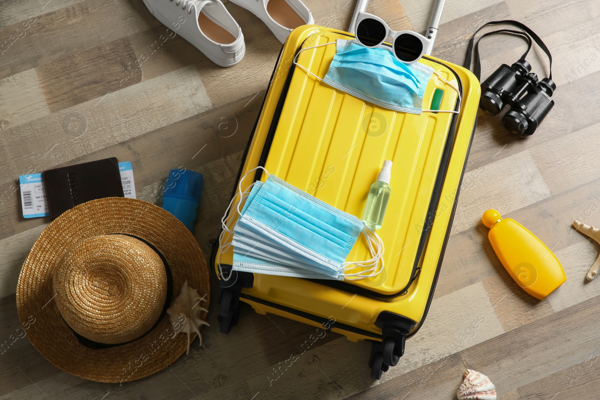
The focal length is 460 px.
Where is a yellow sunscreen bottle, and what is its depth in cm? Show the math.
Position in the image: (524, 255)
Opposite edges: (485, 212), (553, 290)
Size in pixels = sqrt((553 - 485)^2 + (290 - 212)^2) = 103 px
Physical size ≈ 22.0 cm
Distance = focal length * physical size / size in pixels = 460 * 22.0 / 103 = 98.3 cm
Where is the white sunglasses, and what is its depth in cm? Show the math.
Position in the image: (399, 39)
Opposite edges: (356, 23), (424, 52)
Size in pixels = sqrt((424 - 356)^2 + (52 - 23)^2) = 74 px
Physical size ≈ 12.6 cm
Distance = focal length * physical size / size in pixels = 460 * 12.6 / 74 = 78.3 cm
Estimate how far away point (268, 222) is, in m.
0.75
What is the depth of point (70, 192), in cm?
98.5
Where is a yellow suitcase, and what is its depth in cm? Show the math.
Position in the image: (342, 179)
Opposite edges: (350, 35), (371, 375)
Size in pixels = sqrt((371 - 350)^2 + (375 - 35)^2) = 341 px
Physical size ≈ 58.1 cm
Distance = focal length * physical size / size in pixels = 460 * 58.1 / 341 = 78.4 cm
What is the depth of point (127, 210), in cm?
89.3
